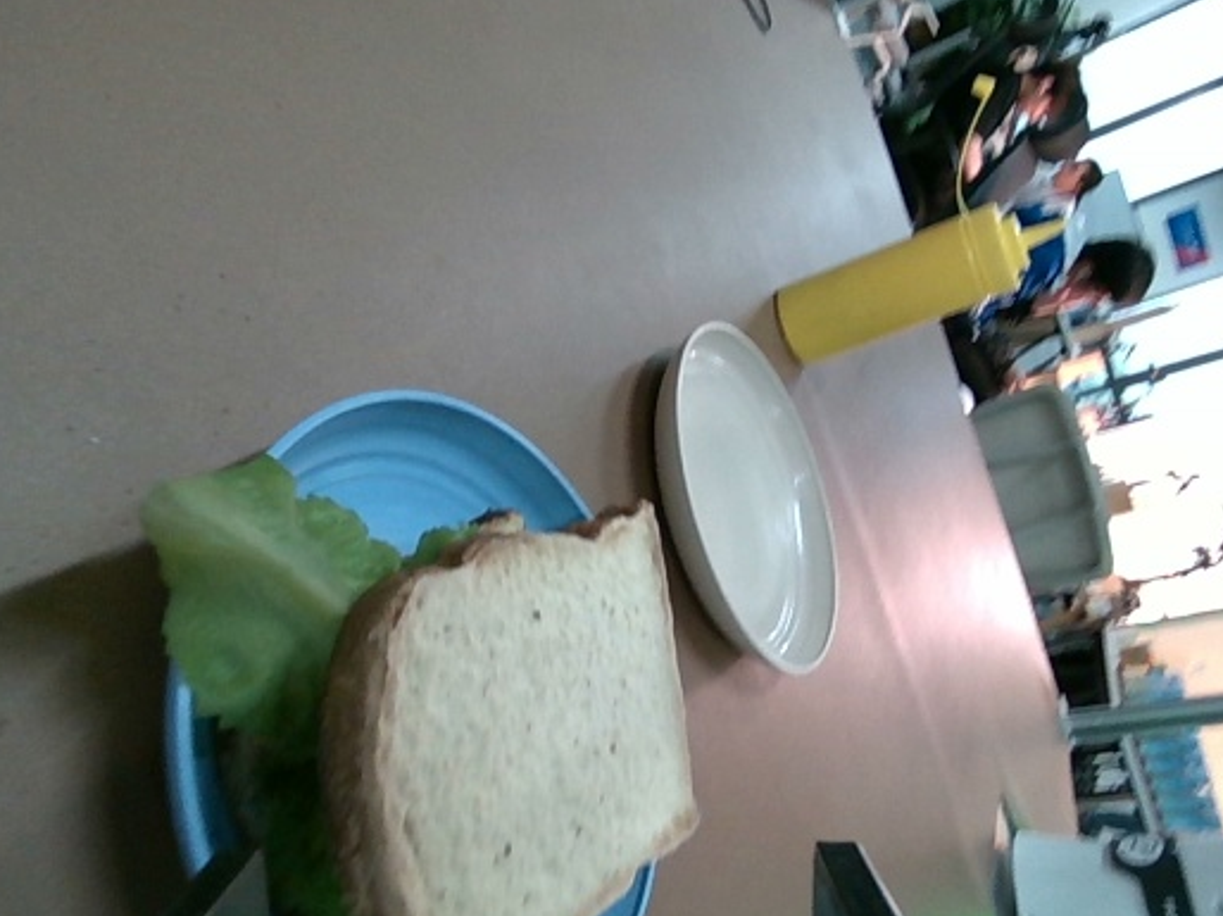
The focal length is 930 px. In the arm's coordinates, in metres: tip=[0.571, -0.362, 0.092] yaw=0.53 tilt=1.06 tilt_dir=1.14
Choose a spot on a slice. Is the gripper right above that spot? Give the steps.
Slice: at (505, 722)
Spot straight below the gripper: (366, 877)
Gap right in the image ≈ 0.034 m
Gap up in the image ≈ 0.037 m
Image right, in the arm's axes = (cos(yaw), sin(yaw)) = (cos(0.53), sin(0.53)) = (0.863, 0.506)
Image up, in the arm's axes = (-sin(yaw), cos(yaw)) = (-0.506, 0.863)
Move = gap right × image right + gap up × image up = 0.034 × (0.863, 0.506) + 0.037 × (-0.506, 0.863) = (0.011, 0.049) m
Target = tip + move = (0.571, -0.362) + (0.011, 0.049) = (0.582, -0.313) m
Length of the move = √(0.011² + 0.049²) = 0.050 m
Lined up (within 0.02 m)? 0.050 ≥ 0.02, so no
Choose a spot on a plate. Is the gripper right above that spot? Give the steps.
Plate: at (743, 493)
Spot straight below the gripper: (366, 877)
Gap right in the image ≈ 0.319 m
Gap up in the image ≈ 0.230 m
Image right, in the arm's axes = (cos(yaw), sin(yaw)) = (cos(0.53), sin(0.53)) = (0.863, 0.506)
Image up, in the arm's axes = (-sin(yaw), cos(yaw)) = (-0.506, 0.863)
Move = gap right × image right + gap up × image up = 0.319 × (0.863, 0.506) + 0.230 × (-0.506, 0.863) = (0.159, 0.360) m
Target = tip + move = (0.571, -0.362) + (0.159, 0.360) = (0.730, -0.002) m
Length of the move = √(0.159² + 0.360²) = 0.394 m
Lined up (within 0.02 m)? 0.394 ≥ 0.02, so no
